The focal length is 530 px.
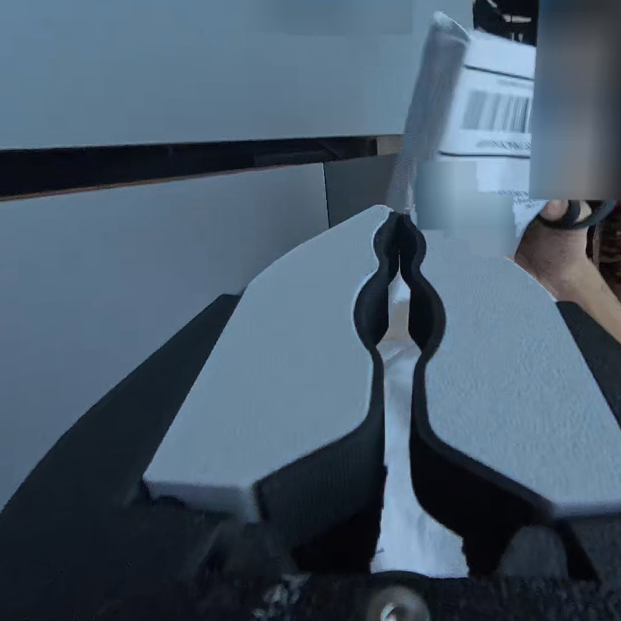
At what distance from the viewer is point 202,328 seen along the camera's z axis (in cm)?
9.2

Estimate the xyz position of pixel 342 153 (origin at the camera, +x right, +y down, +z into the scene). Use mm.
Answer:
(34, -142, 463)

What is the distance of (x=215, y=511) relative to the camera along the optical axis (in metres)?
0.067

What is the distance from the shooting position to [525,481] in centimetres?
6.4

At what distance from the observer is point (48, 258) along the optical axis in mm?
248

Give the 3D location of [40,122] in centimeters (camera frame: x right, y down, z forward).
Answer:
(-10.8, -8.0, 23.8)

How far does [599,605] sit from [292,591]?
1.15 inches

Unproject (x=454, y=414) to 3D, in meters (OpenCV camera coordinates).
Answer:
(0.021, 0.014, 0.073)

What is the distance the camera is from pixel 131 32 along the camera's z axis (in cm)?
26.9

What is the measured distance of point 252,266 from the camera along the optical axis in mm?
363

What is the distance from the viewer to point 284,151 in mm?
393

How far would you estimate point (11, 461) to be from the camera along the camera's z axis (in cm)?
24.6

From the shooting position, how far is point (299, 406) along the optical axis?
77mm
